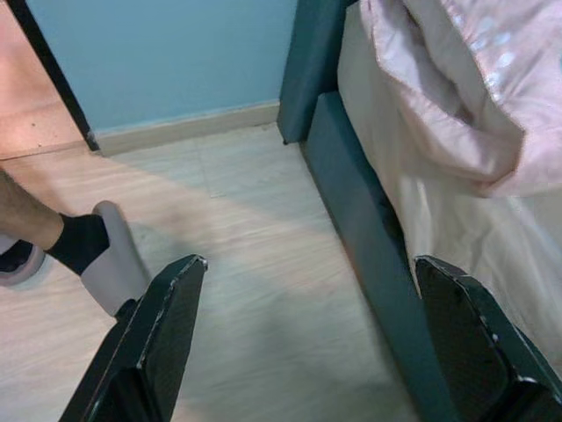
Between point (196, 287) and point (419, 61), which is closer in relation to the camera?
point (196, 287)

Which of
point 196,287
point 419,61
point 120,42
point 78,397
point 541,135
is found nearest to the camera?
point 78,397

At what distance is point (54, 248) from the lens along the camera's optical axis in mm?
613

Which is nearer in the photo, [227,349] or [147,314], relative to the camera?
[147,314]

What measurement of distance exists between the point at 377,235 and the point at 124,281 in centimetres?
45.2

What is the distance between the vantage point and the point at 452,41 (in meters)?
0.39

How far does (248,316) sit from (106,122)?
1.650ft

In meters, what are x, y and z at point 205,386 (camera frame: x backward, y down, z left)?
(-0.662, 0.328, 0.139)

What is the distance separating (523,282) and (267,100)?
68.1cm

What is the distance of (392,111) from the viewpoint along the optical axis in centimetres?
47.5

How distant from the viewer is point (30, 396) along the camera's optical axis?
61.3cm

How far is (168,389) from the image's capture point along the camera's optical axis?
3.09 inches

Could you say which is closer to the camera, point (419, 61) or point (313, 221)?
point (419, 61)

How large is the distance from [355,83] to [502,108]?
0.28 meters

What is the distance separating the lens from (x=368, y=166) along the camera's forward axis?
61.8 centimetres

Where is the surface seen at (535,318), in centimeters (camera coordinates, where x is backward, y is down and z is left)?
(-36.9, 11.3, -26.7)

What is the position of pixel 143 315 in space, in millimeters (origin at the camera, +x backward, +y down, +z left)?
(-77, 23, 30)

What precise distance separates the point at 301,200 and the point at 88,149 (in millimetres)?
509

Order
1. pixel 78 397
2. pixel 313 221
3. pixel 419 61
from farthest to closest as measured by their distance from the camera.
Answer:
pixel 313 221, pixel 419 61, pixel 78 397

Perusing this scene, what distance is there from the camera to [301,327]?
0.73m

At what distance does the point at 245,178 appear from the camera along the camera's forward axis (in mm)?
859

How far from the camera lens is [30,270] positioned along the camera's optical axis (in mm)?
685

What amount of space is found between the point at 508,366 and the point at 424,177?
423 mm
